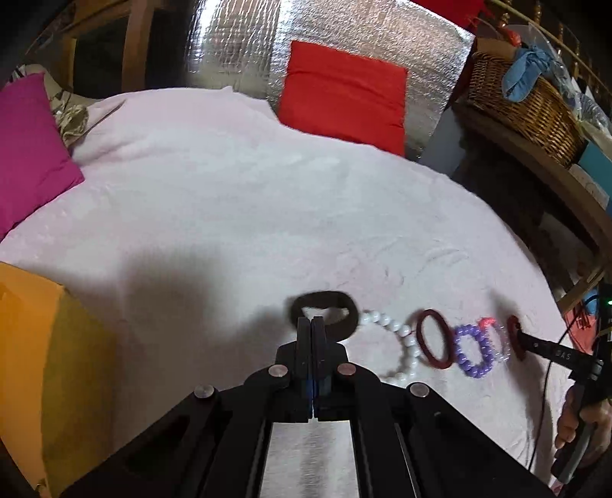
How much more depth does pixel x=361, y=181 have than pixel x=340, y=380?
approx. 26.0cm
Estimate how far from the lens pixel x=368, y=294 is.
approx. 18.7cm
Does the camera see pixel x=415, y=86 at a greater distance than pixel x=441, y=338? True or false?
true
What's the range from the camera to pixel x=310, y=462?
approx. 9.9cm
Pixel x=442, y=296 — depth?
approx. 20.4cm
